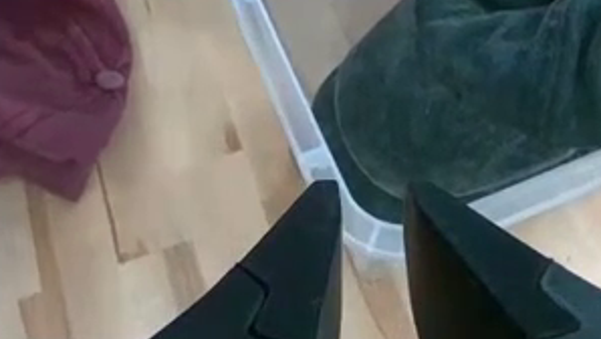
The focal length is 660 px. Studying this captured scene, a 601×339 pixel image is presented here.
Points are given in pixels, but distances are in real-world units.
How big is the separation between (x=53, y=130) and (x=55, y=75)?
0.183 feet

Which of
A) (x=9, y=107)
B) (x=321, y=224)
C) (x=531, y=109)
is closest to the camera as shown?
(x=321, y=224)

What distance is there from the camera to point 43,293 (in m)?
0.38

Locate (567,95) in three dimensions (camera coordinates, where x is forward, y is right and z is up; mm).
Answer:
(250, 104, 29)

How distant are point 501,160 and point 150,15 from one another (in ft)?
0.89

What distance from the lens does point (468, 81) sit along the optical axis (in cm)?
28.2

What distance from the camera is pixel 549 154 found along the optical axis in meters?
0.26

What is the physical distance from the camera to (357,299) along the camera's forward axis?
14.83 inches

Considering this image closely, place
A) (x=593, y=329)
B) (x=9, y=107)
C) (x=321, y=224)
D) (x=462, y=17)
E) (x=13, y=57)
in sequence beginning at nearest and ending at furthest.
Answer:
1. (x=593, y=329)
2. (x=321, y=224)
3. (x=462, y=17)
4. (x=9, y=107)
5. (x=13, y=57)

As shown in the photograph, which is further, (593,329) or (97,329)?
(97,329)

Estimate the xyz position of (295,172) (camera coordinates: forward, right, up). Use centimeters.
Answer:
(40.5, -0.3, -0.1)

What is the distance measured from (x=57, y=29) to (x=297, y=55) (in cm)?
15.4

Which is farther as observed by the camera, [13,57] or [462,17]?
[13,57]

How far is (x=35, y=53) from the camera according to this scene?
1.348 ft

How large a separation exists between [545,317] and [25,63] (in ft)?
1.31

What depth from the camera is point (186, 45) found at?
439 millimetres

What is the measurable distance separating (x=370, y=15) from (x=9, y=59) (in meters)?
0.23

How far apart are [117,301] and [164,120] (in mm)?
113

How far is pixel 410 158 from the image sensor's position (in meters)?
0.32

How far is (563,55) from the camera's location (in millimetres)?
251

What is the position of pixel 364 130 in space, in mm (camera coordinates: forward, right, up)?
(353, 34, 22)

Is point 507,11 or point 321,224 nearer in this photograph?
point 321,224

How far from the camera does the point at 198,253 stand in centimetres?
38.8
